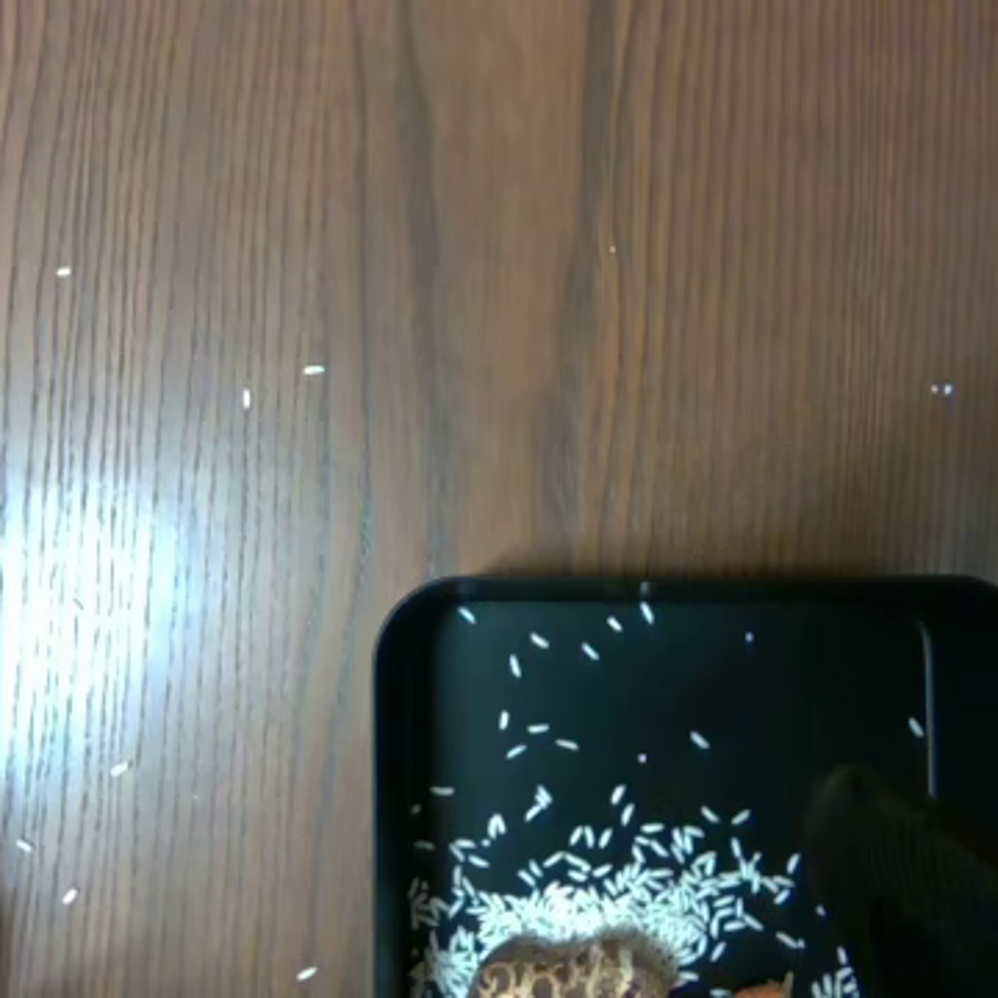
how far is the hand from the black tray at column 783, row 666 at the finger tips
Report lengths in centimetres.
Answer: Distance is 23.1 centimeters.
